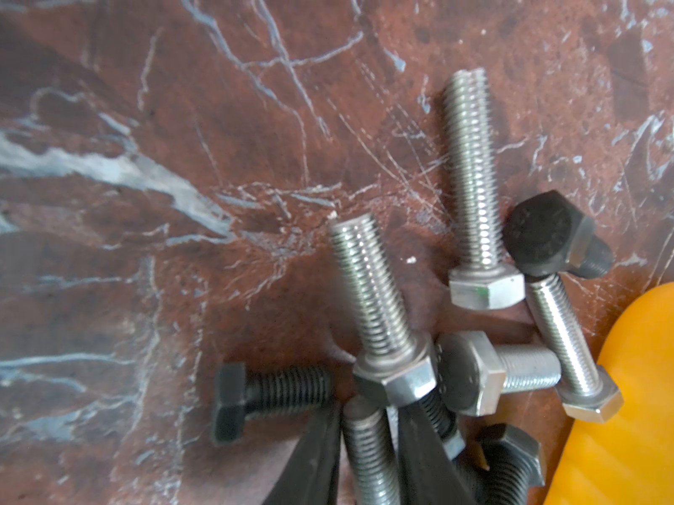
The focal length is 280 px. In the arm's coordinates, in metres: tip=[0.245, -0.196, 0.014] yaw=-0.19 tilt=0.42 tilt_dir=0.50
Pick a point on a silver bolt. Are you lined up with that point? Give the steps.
Silver bolt: pixel (373, 474)
Where the gripper would land: (369, 412)
Offset right in the image ≈ -0.002 m
Offset up in the image ≈ -0.013 m
Image right, in the arm's axes = (cos(yaw), sin(yaw)) = (cos(-0.19), sin(-0.19)) = (0.982, -0.189)
Image up, in the arm's axes = (-sin(yaw), cos(yaw)) = (0.189, 0.982)
Move = offset right * image right + offset up * image up = -0.002 * (0.982, -0.189) + (-0.013) * (0.189, 0.982) = (-0.004, -0.012) m
New position = tip + move = (0.245, -0.196) + (-0.004, -0.012) = (0.241, -0.208) m
Length of the move = sqrt((-0.004)^2 + (-0.012)^2) = 0.013 m
Lined up (within 0.02 m)? 0.013 < 0.02, so yes
